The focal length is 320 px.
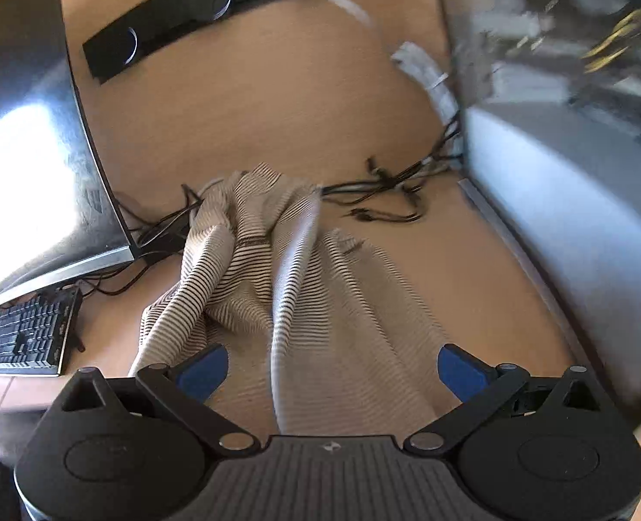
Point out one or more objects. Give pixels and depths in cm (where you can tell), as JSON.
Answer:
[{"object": "computer case", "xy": [588, 202], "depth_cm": 13.8}, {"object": "striped shirt", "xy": [294, 279], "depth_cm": 22.7}, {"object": "monitor", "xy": [38, 171]}]

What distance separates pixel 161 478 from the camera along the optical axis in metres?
0.041

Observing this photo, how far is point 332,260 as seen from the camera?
280 millimetres

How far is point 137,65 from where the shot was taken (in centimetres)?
34.9

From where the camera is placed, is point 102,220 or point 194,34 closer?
point 102,220

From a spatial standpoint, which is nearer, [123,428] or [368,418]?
[123,428]

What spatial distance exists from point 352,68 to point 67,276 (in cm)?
45.2

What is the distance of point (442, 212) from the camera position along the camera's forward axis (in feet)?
1.162

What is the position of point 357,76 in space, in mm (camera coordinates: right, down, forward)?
(46, -247, 373)

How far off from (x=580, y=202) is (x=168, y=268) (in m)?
0.473

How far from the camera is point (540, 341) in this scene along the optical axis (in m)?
0.189

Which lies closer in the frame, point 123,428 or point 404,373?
point 123,428

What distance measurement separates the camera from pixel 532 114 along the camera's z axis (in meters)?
0.229

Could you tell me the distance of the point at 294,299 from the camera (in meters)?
0.219

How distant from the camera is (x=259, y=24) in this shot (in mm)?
330

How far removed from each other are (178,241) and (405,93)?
0.389m

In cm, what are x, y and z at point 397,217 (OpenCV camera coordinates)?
(9.1, -5.1, 36.8)

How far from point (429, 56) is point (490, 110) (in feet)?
0.423
